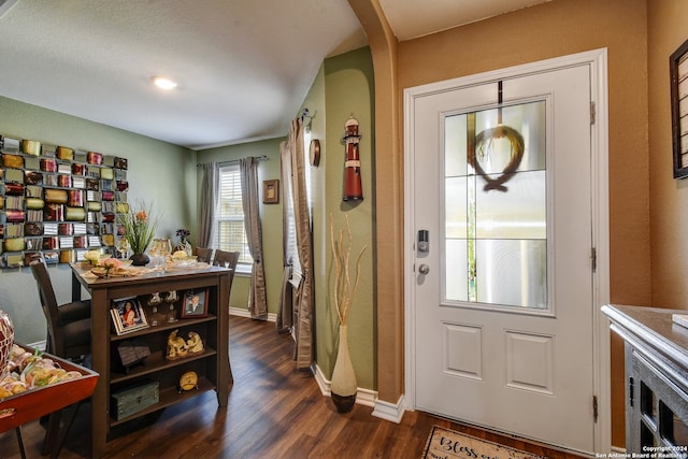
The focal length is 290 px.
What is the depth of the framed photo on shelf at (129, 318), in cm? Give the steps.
Opposite edges: (123, 298), (133, 332)
Physical span ≈ 19.3 cm
Span in pixels = sqrt((133 - 123)^2 + (332 - 298)^2) = 35 px
Depth = focal length * physical span / span in pixels = 290 * 19.3 / 35 = 159.9 cm
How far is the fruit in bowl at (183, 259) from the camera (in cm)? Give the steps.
Opposite edges: (170, 258), (196, 258)
Physical span ≈ 18.0 cm
Span in pixels = 196 - 170 = 26 px
Depth = focal length * physical span / span in pixels = 290 * 18.0 / 26 = 200.8 cm
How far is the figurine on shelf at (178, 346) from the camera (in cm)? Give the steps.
Opposite edges: (176, 330), (176, 359)
Physical span ≈ 18.1 cm
Span in pixels = 359 - 330 = 29 px
Depth = focal length * physical span / span in pixels = 290 * 18.1 / 29 = 181.0 cm
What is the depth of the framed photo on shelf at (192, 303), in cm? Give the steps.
Opposite edges: (194, 289), (194, 317)
Physical span ≈ 18.0 cm
Span in pixels = 317 - 289 = 28 px
Depth = focal length * physical span / span in pixels = 290 * 18.0 / 28 = 186.4 cm
